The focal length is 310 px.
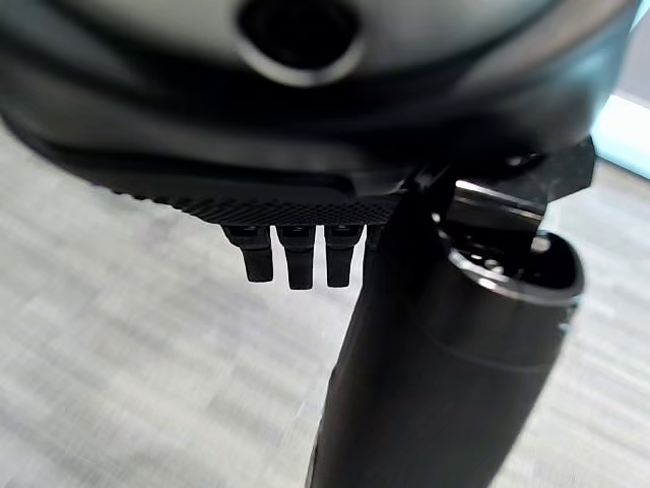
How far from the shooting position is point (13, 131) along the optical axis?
2.06 inches

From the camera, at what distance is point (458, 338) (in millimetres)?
60

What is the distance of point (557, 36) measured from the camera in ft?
0.14

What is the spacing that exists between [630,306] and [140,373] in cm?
118.2

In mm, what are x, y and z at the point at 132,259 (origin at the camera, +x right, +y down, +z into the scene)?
(-479, 9, 712)

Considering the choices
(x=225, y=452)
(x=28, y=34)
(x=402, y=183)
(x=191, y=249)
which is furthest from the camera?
(x=191, y=249)

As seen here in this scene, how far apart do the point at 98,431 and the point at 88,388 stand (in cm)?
8.0

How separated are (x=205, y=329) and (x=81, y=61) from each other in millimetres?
671

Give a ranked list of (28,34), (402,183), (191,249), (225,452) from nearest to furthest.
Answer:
(28,34) → (402,183) → (225,452) → (191,249)

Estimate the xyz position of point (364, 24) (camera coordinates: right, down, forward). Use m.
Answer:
(0.003, -0.032, 0.043)

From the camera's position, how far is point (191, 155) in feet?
0.19

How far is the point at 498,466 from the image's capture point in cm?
7.8

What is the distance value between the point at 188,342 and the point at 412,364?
0.67 meters

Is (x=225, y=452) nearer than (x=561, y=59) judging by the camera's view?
No

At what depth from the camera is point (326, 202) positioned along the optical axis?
73mm

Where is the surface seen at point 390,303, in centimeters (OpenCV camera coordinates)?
(1.1, 1.0, 6.8)

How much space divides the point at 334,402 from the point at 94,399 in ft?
2.24

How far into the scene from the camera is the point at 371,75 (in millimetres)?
48

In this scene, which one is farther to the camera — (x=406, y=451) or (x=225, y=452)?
(x=225, y=452)

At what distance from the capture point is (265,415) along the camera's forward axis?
58.3 cm

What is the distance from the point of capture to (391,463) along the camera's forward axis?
0.08m

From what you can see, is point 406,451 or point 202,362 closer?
point 406,451

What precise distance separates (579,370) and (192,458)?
2.744ft
